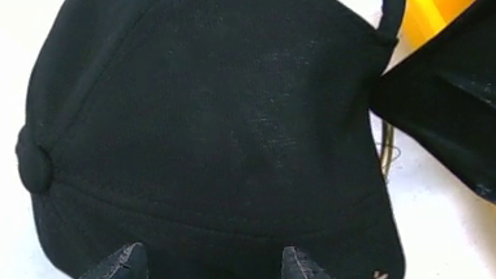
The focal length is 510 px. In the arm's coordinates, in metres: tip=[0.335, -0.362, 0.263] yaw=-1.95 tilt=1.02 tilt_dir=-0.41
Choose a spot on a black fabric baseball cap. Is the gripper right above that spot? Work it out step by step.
Black fabric baseball cap: pixel (195, 129)
Going straight down, the gripper lands at: (212, 258)
Offset right in the image: about -0.005 m
Offset up in the image: about 0.037 m
Image right, in the arm's axes = (cos(yaw), sin(yaw)) = (cos(-1.95), sin(-1.95)) = (-0.370, -0.929)
Image up, in the arm's axes = (-sin(yaw), cos(yaw)) = (0.929, -0.370)
Move = offset right * image right + offset up * image up = -0.005 * (-0.370, -0.929) + 0.037 * (0.929, -0.370) = (0.036, -0.009) m
Target = tip + move = (0.335, -0.362) + (0.036, -0.009) = (0.371, -0.371) m
Distance to move = sqrt(0.036^2 + (-0.009)^2) = 0.037 m
Lined up (within 0.02 m)? 0.037 >= 0.02, so no
